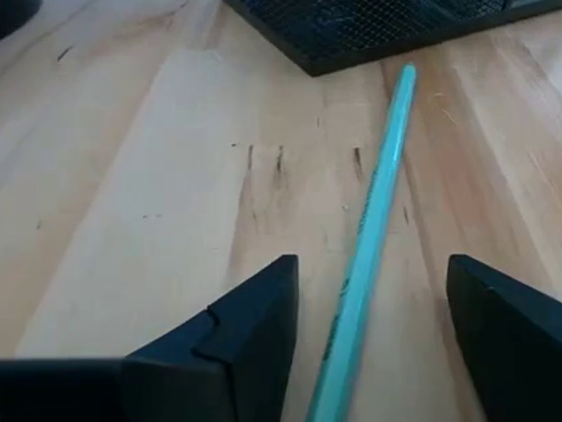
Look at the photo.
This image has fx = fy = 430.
Prompt: robot gripper, reach the thin teal pen seen at [374, 218]: which vertical image direction?
Response: up

Prompt: Holding the camera still, in which sideways direction must the thin teal pen seen at [374, 218] be moved to be centred in the image?
Response: left

